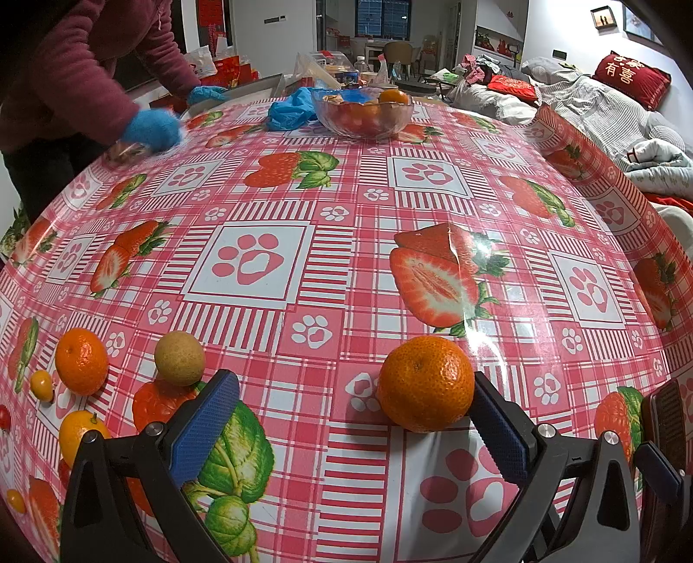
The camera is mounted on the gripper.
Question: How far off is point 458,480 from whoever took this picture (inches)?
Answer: approximately 1.6 inches

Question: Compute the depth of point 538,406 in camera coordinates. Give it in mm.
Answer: approximately 48 millimeters

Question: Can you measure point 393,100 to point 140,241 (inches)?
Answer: approximately 5.9 inches

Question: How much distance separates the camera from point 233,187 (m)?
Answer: approximately 0.106 meters

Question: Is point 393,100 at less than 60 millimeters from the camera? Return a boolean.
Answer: false

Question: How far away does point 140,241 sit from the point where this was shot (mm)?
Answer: approximately 87 millimeters

